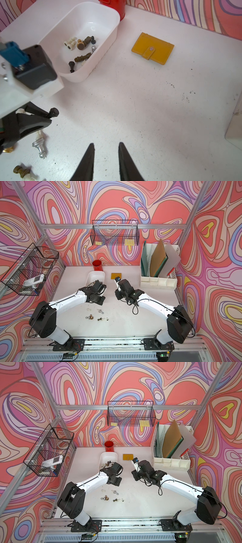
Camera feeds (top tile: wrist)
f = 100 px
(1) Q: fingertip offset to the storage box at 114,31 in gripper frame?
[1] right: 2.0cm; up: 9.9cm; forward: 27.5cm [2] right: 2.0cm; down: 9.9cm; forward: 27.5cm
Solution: [1] right: 2.0cm; up: 9.9cm; forward: 27.5cm
